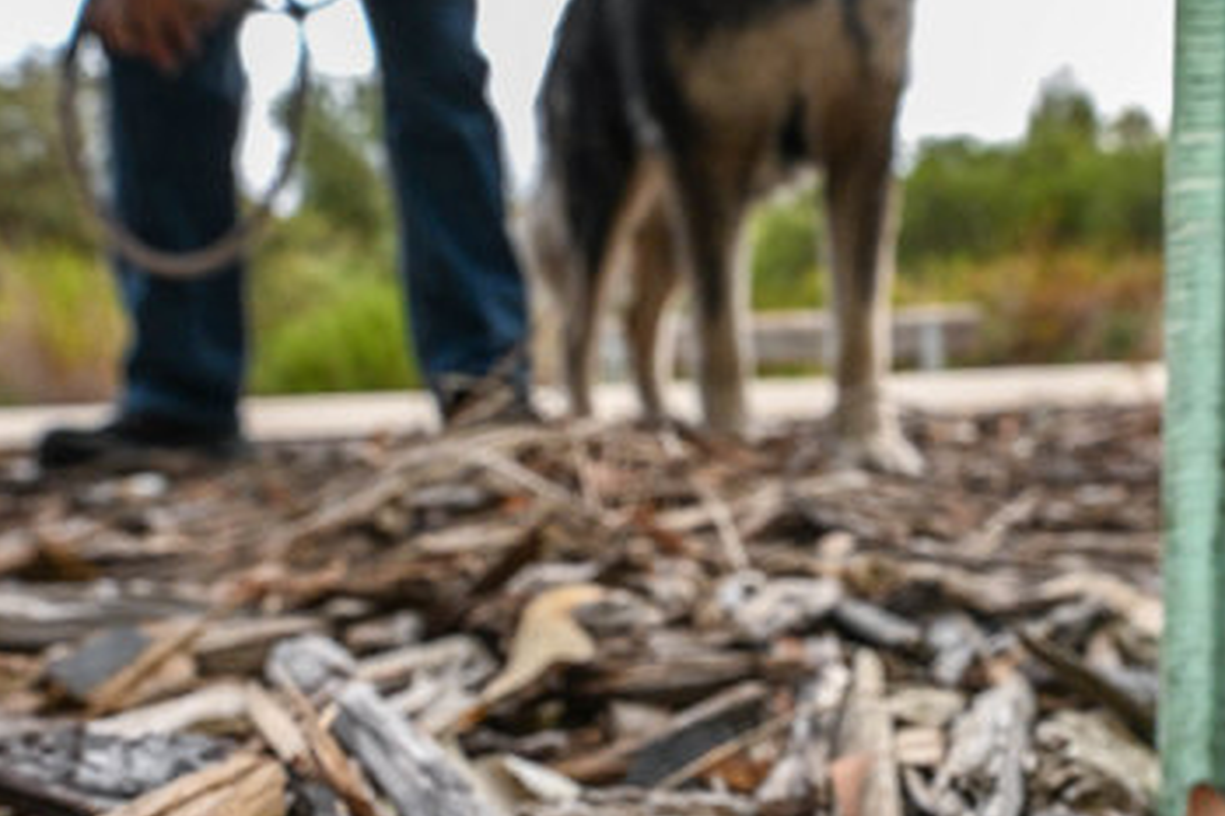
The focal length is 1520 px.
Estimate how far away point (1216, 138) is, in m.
0.932
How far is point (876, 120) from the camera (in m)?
2.507
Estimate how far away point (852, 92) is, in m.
2.467
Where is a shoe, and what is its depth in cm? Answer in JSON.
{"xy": [134, 443], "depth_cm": 241.8}
